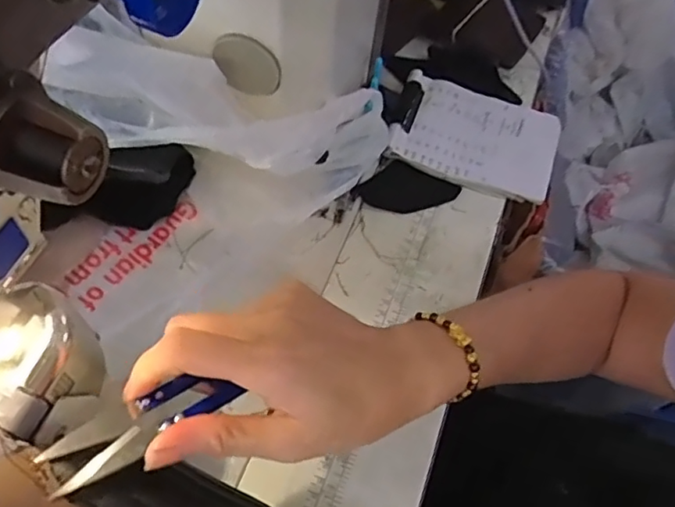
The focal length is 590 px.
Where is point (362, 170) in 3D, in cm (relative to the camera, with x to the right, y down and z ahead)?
(2.1, -6.8, 48.4)

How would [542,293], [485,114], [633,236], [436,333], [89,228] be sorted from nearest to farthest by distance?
[436,333], [542,293], [89,228], [485,114], [633,236]

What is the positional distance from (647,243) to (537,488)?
19.28 inches

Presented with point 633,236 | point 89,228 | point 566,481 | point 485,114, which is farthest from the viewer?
point 633,236

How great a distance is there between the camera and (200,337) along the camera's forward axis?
24.2cm

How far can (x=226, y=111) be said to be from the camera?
0.41m

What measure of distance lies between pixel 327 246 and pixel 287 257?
0.04m

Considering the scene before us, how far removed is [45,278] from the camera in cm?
44.4

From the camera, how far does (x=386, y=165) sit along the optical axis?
1.712ft

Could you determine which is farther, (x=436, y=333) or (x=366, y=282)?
(x=366, y=282)

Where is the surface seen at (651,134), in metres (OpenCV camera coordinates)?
(0.492, -0.185, 0.920)

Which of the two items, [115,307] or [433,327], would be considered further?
[115,307]

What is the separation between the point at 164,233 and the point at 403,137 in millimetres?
221

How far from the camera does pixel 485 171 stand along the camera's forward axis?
0.51 m

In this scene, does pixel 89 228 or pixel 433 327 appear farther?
pixel 89 228

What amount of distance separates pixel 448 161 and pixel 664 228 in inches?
17.07

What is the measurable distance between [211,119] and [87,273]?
0.15m

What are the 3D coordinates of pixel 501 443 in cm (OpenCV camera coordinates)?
(11.8, 13.6, 42.3)

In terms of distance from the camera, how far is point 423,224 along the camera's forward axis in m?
0.49

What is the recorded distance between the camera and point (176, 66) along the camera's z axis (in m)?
0.38

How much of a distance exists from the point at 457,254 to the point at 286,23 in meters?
0.22

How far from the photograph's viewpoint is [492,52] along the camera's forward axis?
57.1 cm

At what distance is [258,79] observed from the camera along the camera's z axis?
39.2 centimetres
